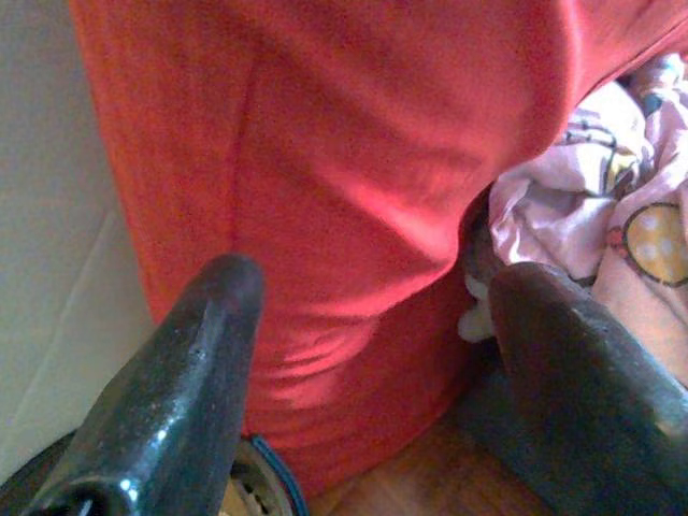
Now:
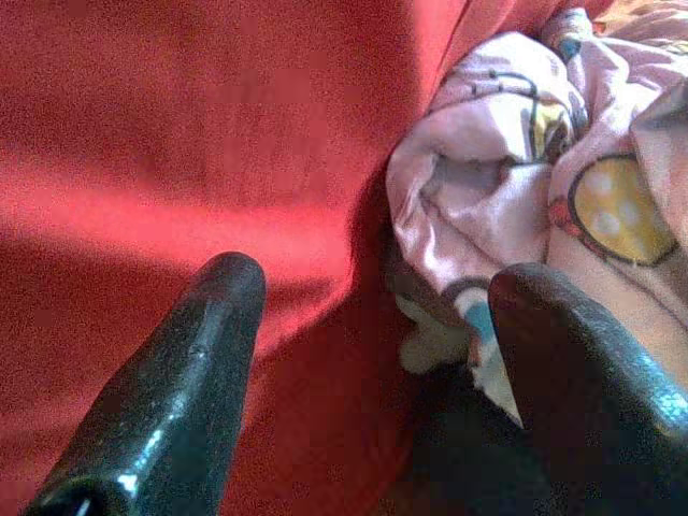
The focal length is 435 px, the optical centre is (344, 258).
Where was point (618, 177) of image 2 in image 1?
[663, 220]
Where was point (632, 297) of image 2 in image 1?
[655, 305]
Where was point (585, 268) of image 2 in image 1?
[624, 279]
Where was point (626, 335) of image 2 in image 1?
on the gripper
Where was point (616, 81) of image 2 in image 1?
[682, 140]
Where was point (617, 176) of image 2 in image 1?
[663, 219]
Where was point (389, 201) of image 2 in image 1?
[489, 210]
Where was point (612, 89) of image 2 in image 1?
[677, 147]
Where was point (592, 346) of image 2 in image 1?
on the gripper
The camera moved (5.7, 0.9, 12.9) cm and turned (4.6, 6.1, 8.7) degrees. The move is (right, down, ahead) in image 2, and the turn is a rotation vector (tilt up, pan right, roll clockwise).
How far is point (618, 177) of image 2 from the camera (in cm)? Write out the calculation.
Same point in image 1: (663, 220)
Lens distortion: small
Without the rotation = (663, 220) rotated by (-4.6, -6.1, -8.7) degrees = (589, 215)
Disparity in y = 215 - 177 = 38 px
Pixels from centre = 215 - 258 = -43 px
Depth = (focal length * move down - pixels from centre * move ahead) / disparity = (435 * 0.9 - (-43) * 12.9) / 38 = (391.5 - (-554.7)) / 38 = 946.2 / 38 = 24.9 cm
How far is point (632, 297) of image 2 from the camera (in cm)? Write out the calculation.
Same point in image 1: (655, 305)
Lens distortion: small
Without the rotation = (655, 305) rotated by (-4.6, -6.1, -8.7) degrees = (598, 295)
Disparity in x = 598 - 632 = -34 px
Pixels from centre = 598 - 344 = 254 px
Depth = (focal length * move right - pixels from centre * move ahead) / disparity = (435 * 5.7 - 254 * 12.9) / (-34) = (2479.5 - 3276.6) / (-34) = -797.1 / (-34) = 23.4 cm
